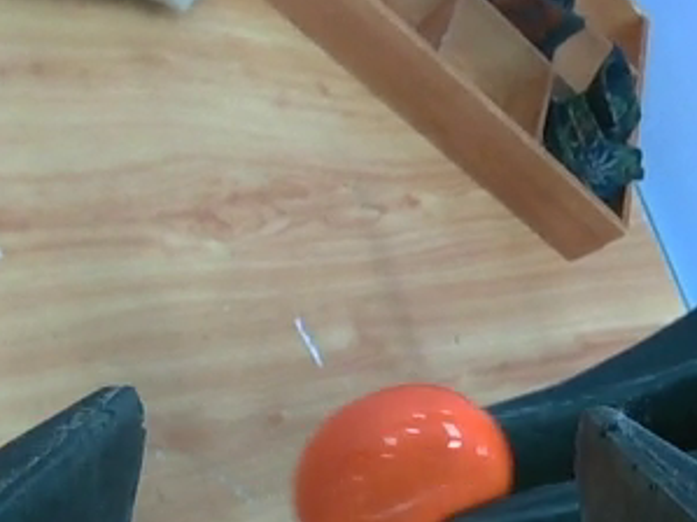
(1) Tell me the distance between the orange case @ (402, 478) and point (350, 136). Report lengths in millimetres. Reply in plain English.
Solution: Roughly 369mm.
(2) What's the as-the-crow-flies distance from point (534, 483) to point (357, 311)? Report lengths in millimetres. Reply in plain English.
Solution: Looks like 265mm.
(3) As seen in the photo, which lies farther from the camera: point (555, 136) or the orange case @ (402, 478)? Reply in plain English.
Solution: That's point (555, 136).
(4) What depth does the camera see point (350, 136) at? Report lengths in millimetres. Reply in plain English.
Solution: Close to 539mm.
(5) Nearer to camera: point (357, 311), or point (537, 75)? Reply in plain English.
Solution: Point (357, 311) is closer.
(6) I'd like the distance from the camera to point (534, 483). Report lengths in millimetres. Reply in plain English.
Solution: It's roughly 224mm from the lens.
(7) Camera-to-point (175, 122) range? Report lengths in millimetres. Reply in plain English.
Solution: Roughly 460mm.
